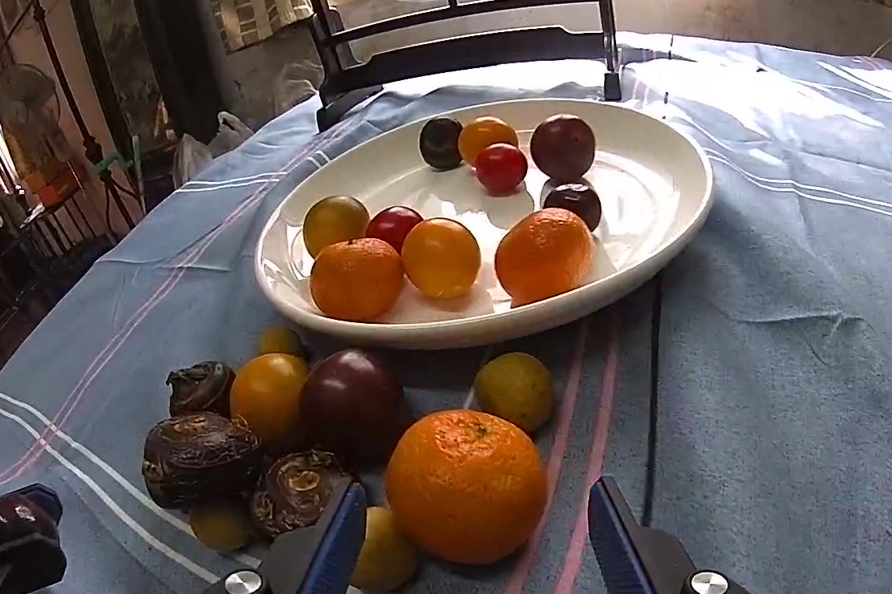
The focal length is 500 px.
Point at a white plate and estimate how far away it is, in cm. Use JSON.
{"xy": [651, 177], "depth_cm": 26.1}
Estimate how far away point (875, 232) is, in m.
0.216
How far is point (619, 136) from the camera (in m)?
0.291
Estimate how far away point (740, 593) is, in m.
0.070
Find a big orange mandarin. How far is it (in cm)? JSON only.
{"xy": [464, 481], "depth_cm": 12.5}
